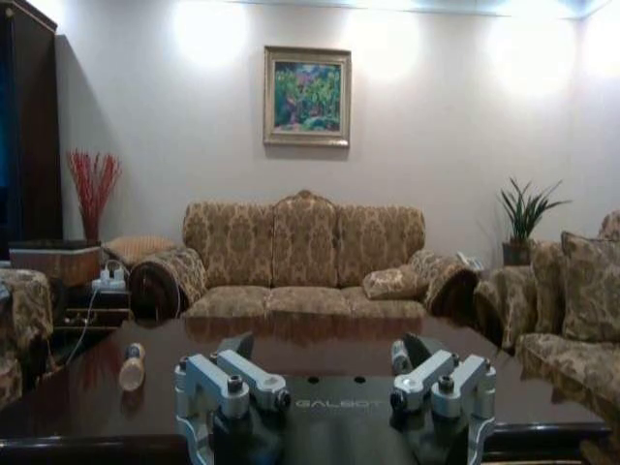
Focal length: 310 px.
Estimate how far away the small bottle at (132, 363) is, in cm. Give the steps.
Actual size ≈ 14.9 cm
Opposite edges: (132, 343), (132, 390)
Size in pixels = 390 − 343 = 47 px
Distance = focal length × actual size ÷ size in pixels = 310 × 14.9 ÷ 47 = 98.3 cm
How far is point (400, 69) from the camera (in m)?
2.894
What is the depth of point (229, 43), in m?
2.783
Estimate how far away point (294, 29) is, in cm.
281.7
